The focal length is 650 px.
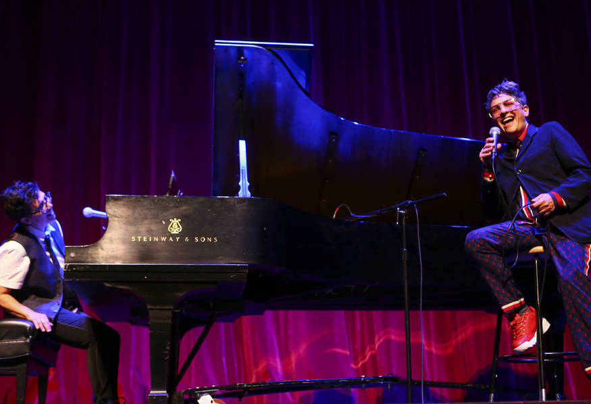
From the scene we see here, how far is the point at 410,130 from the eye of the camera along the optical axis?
17.3ft

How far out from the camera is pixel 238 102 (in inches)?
125

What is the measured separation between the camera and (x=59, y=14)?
5.31 metres

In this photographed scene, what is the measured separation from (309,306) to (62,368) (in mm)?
2157

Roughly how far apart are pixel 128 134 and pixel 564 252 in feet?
11.5

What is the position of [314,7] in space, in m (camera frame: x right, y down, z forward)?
(0.16, -1.61, 5.38)

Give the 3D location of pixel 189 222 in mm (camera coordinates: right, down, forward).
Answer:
(-429, 82, 2602)

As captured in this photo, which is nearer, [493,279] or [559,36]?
[493,279]

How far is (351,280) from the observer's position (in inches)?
117

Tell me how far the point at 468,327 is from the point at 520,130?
2136 mm

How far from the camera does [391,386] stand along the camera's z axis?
3450 millimetres

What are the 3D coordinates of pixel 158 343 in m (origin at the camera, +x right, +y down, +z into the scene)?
(-0.54, 0.56, 2.53)

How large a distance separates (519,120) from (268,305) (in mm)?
1643

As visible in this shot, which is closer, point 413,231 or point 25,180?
point 413,231

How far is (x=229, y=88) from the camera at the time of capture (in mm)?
3145

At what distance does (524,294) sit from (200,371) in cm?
243

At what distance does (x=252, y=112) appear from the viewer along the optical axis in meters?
3.24

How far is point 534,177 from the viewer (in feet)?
10.3

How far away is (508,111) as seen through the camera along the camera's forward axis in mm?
3295

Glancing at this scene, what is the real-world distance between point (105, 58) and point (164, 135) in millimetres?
805

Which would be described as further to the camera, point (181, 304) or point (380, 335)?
point (380, 335)
